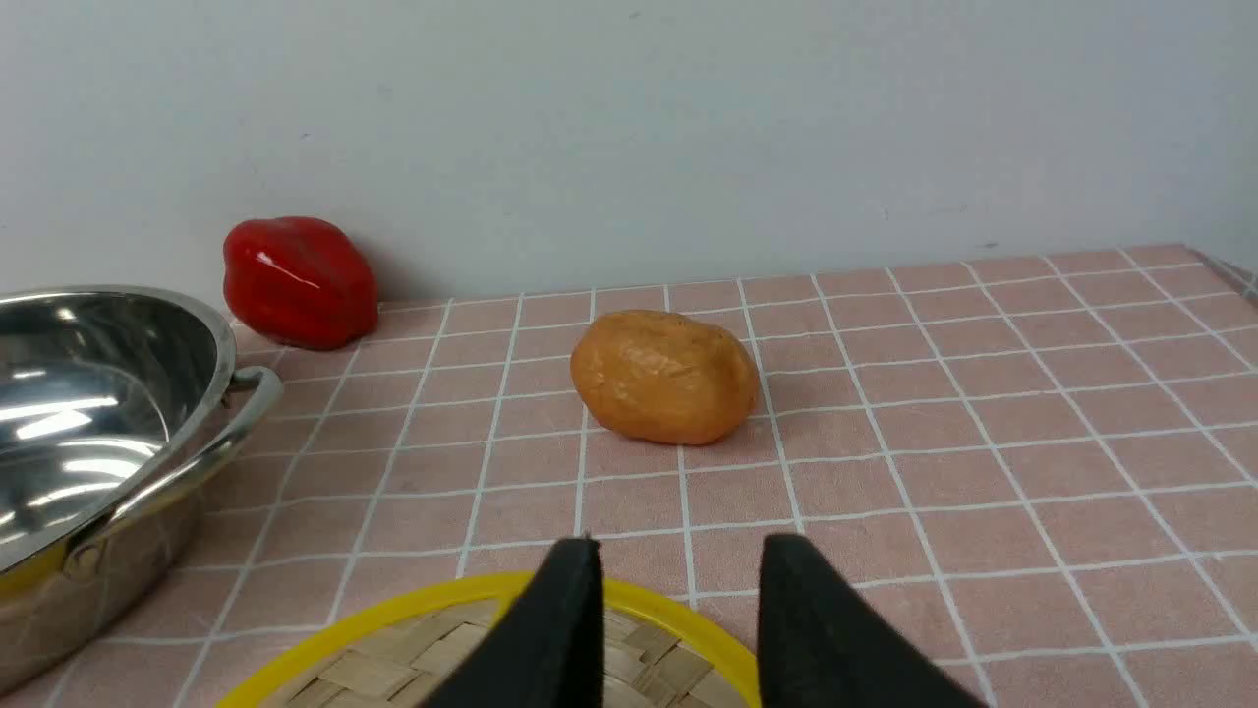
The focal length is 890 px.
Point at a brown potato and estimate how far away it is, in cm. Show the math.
Position in the image: (665, 380)
Edges: (570, 360), (756, 394)
Size in the image = sqrt((756 - 570)^2 + (394 - 360)^2) = 189 px
True size ≈ 8.4 cm
Distance from the camera = focal length * true size / size in the image = 890 * 8.4 / 189 = 39.6 cm
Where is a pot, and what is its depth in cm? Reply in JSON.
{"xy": [120, 375], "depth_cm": 41.8}
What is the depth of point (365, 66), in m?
0.486
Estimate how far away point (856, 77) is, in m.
0.486
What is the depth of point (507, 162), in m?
0.517
